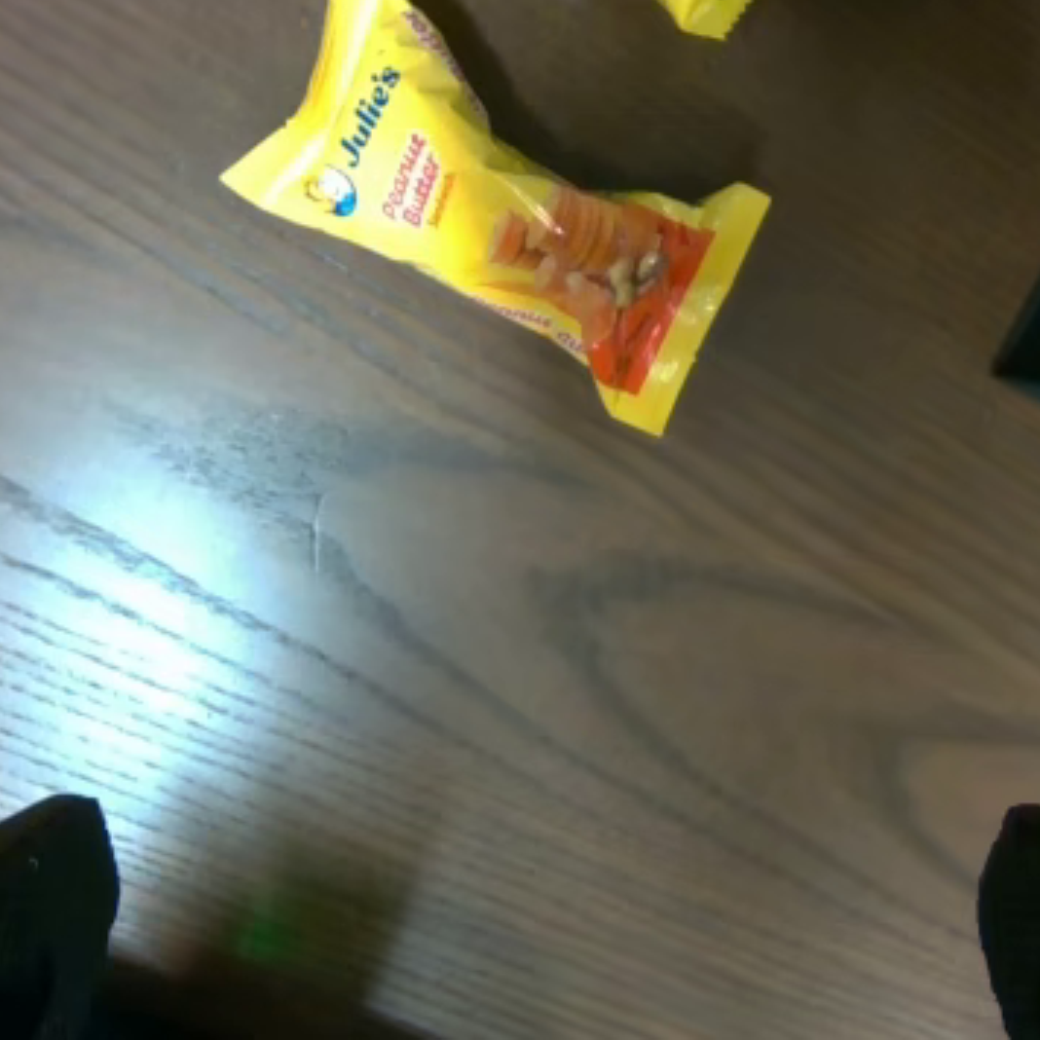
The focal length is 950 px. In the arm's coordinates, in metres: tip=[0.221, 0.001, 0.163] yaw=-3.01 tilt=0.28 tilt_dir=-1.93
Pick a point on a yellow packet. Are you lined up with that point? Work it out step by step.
Yellow packet: at (381, 167)
Where the gripper would land: (452, 510)
Offset right in the picture ≈ -0.017 m
Offset up in the picture ≈ 0.086 m
Picture right, in the arm's axes = (cos(yaw), sin(yaw)) = (cos(-3.01), sin(-3.01)) = (-0.991, -0.131)
Picture up, in the arm's axes = (-sin(yaw), cos(yaw)) = (0.131, -0.991)
Move = offset right × picture right + offset up × picture up = -0.017 × (-0.991, -0.131) + 0.086 × (0.131, -0.991) = (0.028, -0.083) m
New position = tip + move = (0.221, 0.001) + (0.028, -0.083) = (0.249, -0.082) m
Distance to move = √(0.028² + (-0.083)²) = 0.088 m
Lined up (within 0.02 m)? 0.088 ≥ 0.02, so no
